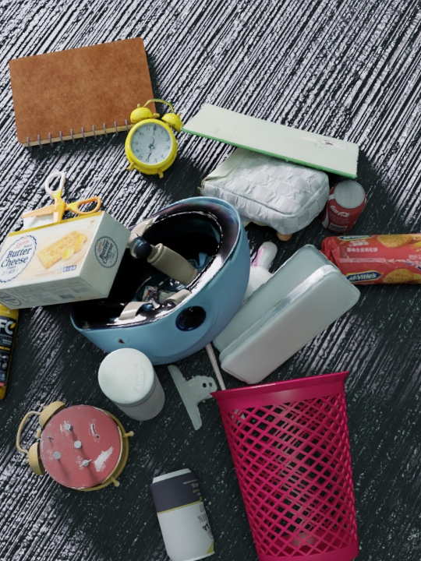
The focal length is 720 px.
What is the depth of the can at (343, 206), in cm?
105.1
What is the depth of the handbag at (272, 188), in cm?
104.0
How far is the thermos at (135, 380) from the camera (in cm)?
92.8
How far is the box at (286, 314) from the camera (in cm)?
101.1
